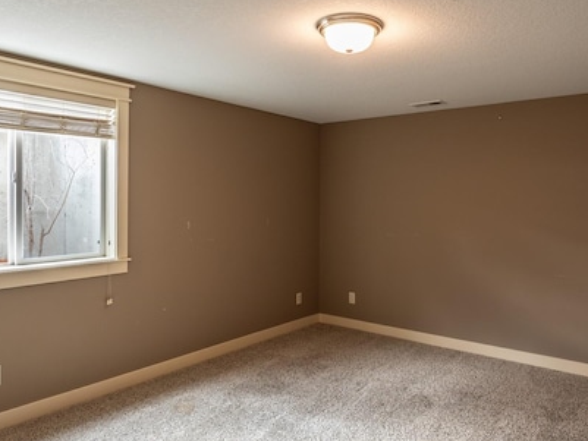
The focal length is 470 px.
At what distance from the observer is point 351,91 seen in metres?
3.70

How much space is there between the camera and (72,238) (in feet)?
11.3

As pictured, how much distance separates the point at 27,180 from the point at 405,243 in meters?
3.18

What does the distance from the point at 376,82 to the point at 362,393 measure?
2.24 m

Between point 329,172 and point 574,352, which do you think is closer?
point 574,352

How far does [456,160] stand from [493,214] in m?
0.61

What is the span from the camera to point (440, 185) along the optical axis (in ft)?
14.3

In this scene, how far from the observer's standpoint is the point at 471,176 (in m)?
4.16

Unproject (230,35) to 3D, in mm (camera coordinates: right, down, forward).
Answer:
(-322, -968, 2507)

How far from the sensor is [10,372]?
120 inches

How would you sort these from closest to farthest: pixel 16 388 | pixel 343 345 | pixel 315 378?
pixel 16 388, pixel 315 378, pixel 343 345

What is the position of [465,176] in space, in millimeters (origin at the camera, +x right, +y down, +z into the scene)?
(1578, -405, 4201)

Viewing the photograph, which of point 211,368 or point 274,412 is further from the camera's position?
point 211,368

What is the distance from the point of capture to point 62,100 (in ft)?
10.6

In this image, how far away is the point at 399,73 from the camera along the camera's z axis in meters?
3.16

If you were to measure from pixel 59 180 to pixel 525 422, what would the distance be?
11.1 feet

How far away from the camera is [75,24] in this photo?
2.45m

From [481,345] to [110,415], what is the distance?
9.83 feet

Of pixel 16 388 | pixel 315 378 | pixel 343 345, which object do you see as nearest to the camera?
pixel 16 388

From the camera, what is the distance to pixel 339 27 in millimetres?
2185

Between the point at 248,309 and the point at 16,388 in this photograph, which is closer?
the point at 16,388

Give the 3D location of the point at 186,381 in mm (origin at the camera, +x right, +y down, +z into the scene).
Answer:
(-778, 1193, 3634)

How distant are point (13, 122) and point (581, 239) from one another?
160 inches
